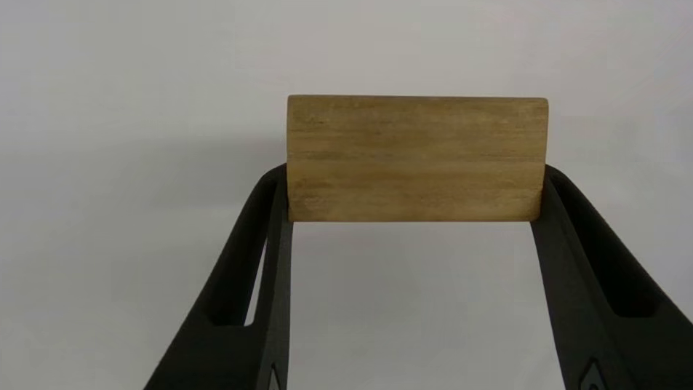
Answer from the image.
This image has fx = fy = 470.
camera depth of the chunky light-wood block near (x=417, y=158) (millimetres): 113
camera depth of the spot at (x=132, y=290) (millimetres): 256
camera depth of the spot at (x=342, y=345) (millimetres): 258
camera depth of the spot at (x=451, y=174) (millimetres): 113
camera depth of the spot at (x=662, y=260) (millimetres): 242
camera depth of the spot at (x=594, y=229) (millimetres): 100
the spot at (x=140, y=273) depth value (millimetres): 254
